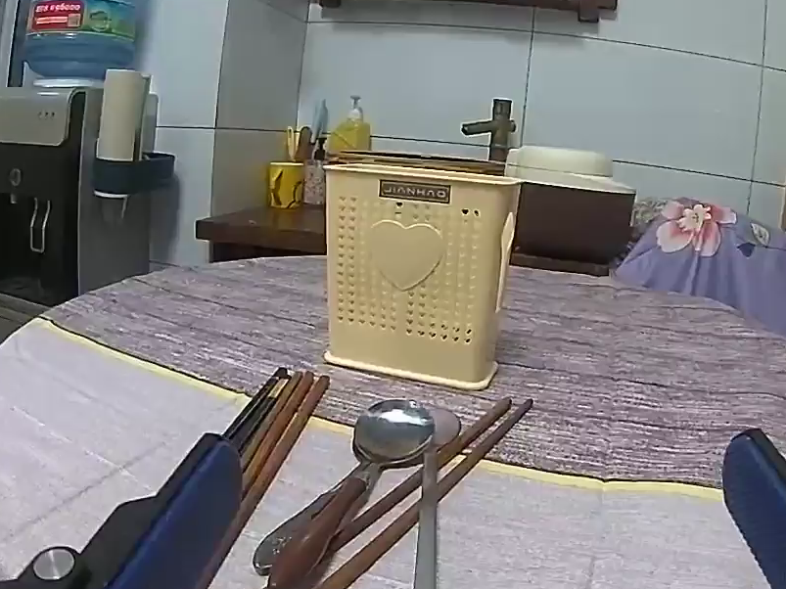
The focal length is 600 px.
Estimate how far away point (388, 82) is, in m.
1.468
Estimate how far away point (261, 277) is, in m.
0.698
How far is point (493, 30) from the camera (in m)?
1.416
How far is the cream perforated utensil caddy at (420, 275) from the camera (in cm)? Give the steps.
Physical size ≈ 13.5 cm
Opposite edges: (328, 264), (505, 285)
Apparent size = √((505 − 328)² + (285 − 264)²) = 178 px
Depth = focal length × physical size ÷ apparent size = 600 × 13.5 ÷ 178 = 45.5 cm
